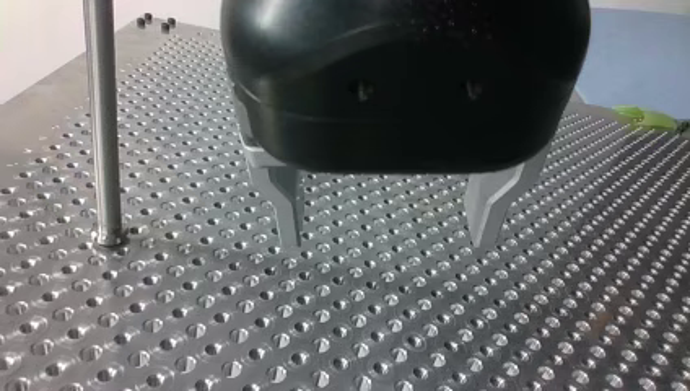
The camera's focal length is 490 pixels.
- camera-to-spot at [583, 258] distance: 14.5 inches
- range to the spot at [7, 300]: 9.0 inches
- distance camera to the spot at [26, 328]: 8.6 inches
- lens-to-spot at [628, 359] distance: 11.3 inches
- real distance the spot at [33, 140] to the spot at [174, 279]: 6.9 inches
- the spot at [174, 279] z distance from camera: 10.3 inches
